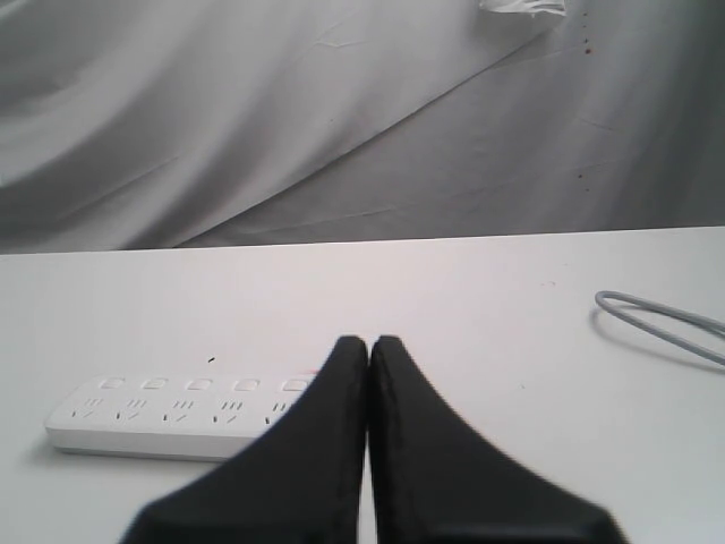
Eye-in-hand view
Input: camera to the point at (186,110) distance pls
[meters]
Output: About 1.29 m
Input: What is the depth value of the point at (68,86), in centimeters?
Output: About 133 cm
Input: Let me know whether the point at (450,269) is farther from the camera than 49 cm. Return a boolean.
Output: True
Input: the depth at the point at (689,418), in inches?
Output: About 15 in
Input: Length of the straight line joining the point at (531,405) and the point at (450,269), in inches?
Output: About 9 in
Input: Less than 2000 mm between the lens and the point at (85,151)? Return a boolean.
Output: True
